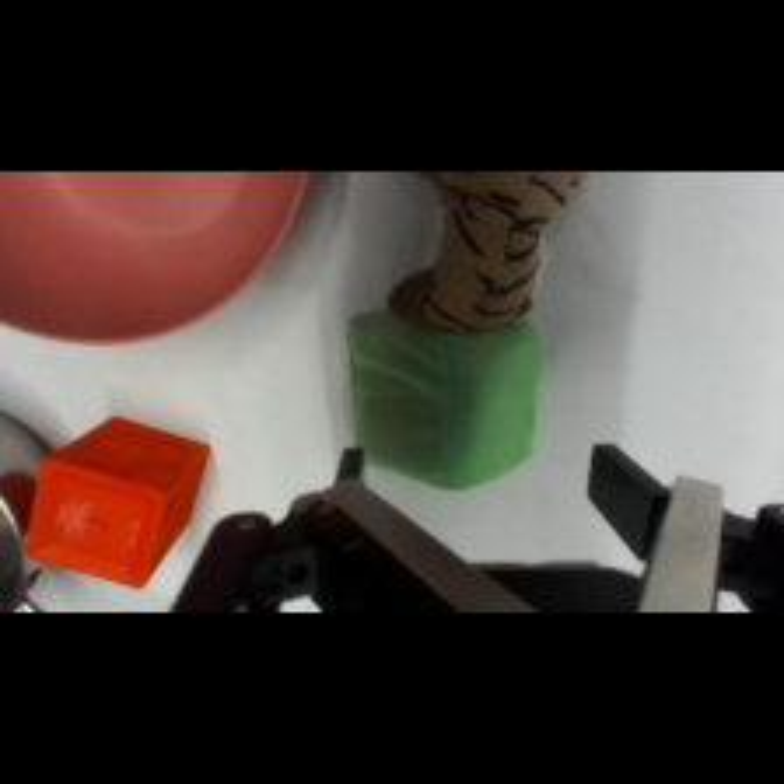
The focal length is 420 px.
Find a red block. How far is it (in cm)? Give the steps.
Location: (113, 505)
Edge pixels: (93, 577), (135, 425)
Apparent size = √((135 - 93)² + (577 - 425)²) = 158 px
True size ≈ 7.5 cm
Depth = focal length · true size / apparent size = 420 · 7.5 / 158 = 19.9 cm
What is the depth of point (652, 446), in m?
0.244
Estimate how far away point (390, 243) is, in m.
0.209
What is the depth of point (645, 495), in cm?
11.6
